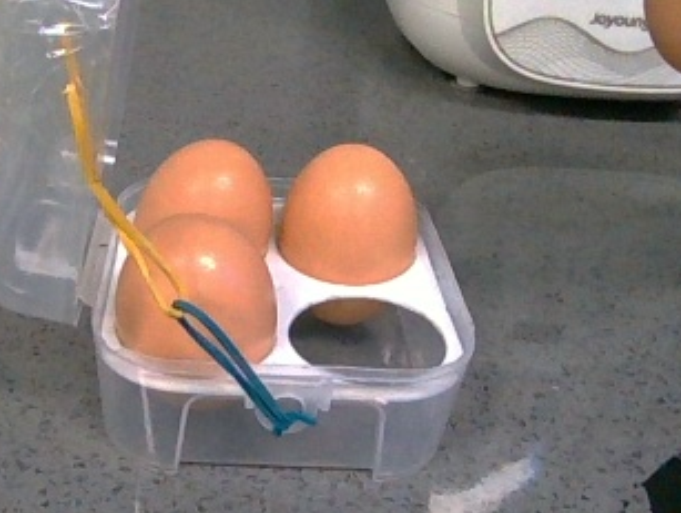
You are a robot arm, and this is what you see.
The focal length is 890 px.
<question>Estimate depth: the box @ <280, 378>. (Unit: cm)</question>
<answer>21.3 centimetres</answer>
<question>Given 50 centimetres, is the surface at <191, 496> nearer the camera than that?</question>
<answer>Yes</answer>
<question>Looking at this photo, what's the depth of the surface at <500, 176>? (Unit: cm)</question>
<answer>41.7 centimetres</answer>
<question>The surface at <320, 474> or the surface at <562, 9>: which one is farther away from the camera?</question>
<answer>The surface at <562, 9></answer>
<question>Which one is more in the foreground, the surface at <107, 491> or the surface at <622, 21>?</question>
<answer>The surface at <107, 491></answer>
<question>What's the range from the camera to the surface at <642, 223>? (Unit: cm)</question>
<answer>39.4 centimetres</answer>
